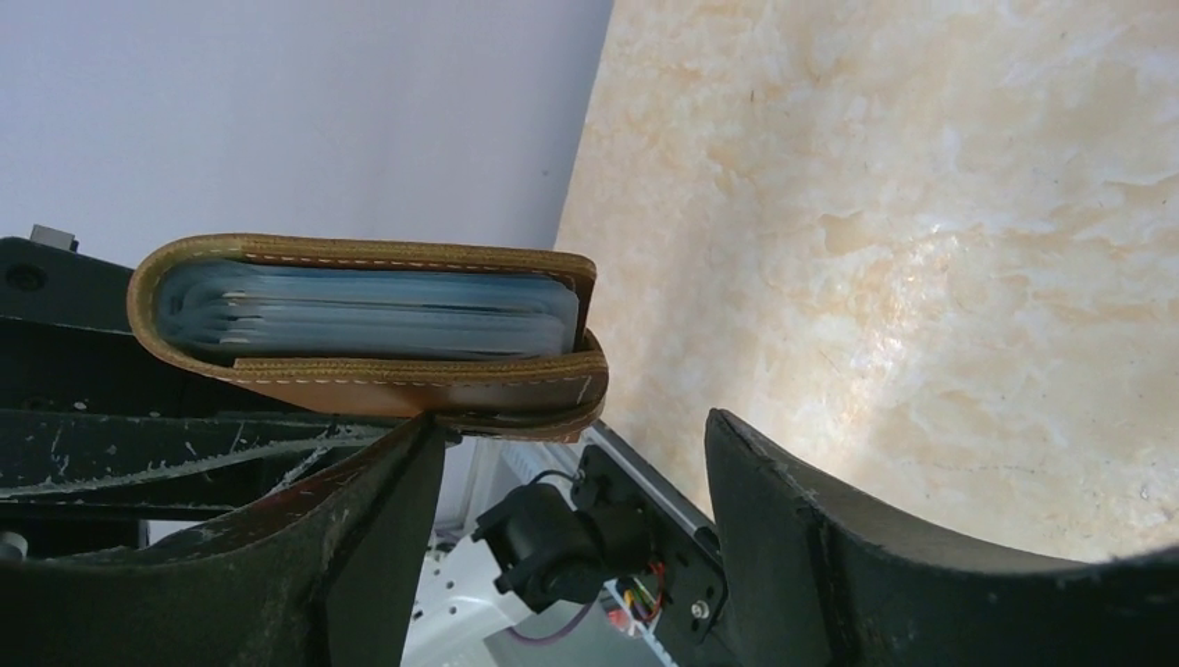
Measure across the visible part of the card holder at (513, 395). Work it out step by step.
Physical span: about 7.6 cm
Opposite edges: (129, 316), (601, 349)
Span in the image = sqrt((601 - 129)^2 + (349 - 316)^2) = 473 px
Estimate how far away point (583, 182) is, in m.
0.623
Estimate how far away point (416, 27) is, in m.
0.550
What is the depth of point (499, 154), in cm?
64.8
